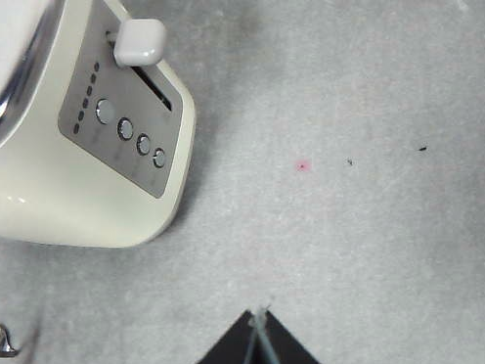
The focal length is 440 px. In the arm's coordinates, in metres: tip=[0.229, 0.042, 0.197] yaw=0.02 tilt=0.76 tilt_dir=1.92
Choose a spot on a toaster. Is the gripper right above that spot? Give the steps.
Toaster: at (62, 186)
Where the gripper would land: (340, 357)
Error right in the image ≈ -0.130 m
Error up in the image ≈ 0.084 m
Image right, in the arm's axes = (cos(yaw), sin(yaw)) = (cos(0.02), sin(0.02)) = (1.000, 0.020)
Image up, in the arm's axes = (-sin(yaw), cos(yaw)) = (-0.020, 1.000)
Move = error right × image right + error up × image up = -0.130 × (1.000, 0.020) + 0.084 × (-0.020, 1.000) = (-0.132, 0.081) m
Goal = tip + move = (0.229, 0.042) + (-0.132, 0.081) = (0.097, 0.123) m
Length of the move = √((-0.132)² + 0.081²) = 0.155 m
Lined up (within 0.02 m)? 0.155 ≥ 0.02, so no
